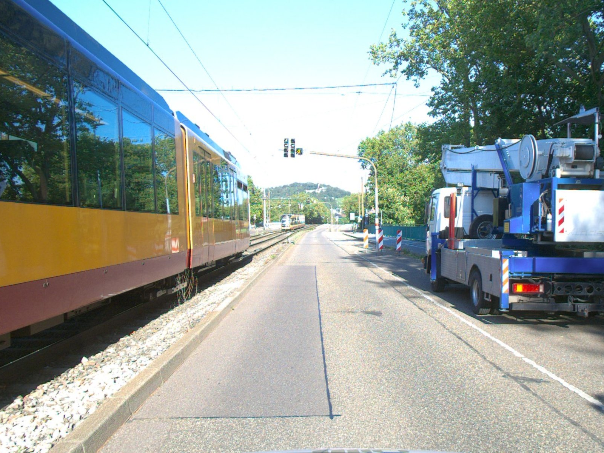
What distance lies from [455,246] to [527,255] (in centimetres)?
298

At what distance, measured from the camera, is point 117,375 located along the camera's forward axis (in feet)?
19.2

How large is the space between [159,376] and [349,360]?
2126 millimetres

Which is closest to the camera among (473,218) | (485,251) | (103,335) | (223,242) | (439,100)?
(103,335)

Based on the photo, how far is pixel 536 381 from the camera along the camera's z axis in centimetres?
609

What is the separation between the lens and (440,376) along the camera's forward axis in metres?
6.26

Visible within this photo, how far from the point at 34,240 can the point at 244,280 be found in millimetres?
10846

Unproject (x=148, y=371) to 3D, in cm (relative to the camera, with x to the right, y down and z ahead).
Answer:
(-145, 131, 586)

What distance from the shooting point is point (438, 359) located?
696 cm

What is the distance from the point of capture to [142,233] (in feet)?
29.3

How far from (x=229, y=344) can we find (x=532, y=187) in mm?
5261

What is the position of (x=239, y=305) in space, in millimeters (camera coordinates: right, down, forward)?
(-1183, 1427, 11551)

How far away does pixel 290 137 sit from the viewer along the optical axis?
36427 mm

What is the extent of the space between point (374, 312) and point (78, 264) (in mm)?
5858

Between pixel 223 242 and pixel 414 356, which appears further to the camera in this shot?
pixel 223 242

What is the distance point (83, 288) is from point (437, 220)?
9.57m

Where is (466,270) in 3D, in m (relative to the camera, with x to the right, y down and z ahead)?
(3.15, 0.81, 11.54)

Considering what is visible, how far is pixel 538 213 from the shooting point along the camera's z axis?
11478 mm

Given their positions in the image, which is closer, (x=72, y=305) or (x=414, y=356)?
(x=72, y=305)

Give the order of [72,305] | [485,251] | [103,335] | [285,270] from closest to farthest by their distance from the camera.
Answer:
[72,305], [103,335], [485,251], [285,270]

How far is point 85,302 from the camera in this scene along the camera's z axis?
671cm

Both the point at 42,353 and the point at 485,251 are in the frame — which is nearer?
the point at 42,353

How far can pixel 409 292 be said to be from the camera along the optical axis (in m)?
13.9
